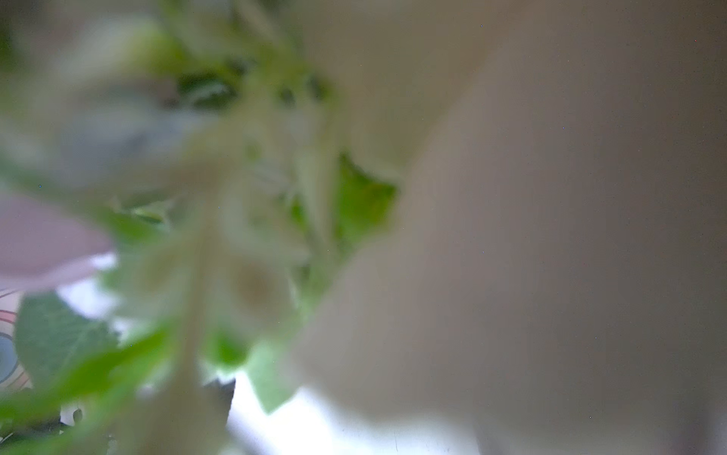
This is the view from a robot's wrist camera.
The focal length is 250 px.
Are the camera and the point at (x=215, y=432) more than 20 cm apart? (Y/N) N.
Straight-line distance, the point at (x=215, y=432) to the point at (x=545, y=414), in cm? 22.5
Camera-to-point at (x=545, y=414) range, in cm? 18.7
From this vantage point, how far off is the point at (x=498, y=402), in cm? 7.7
Identify the one closer to the camera: the point at (x=184, y=384) or the point at (x=490, y=427). point at (x=490, y=427)
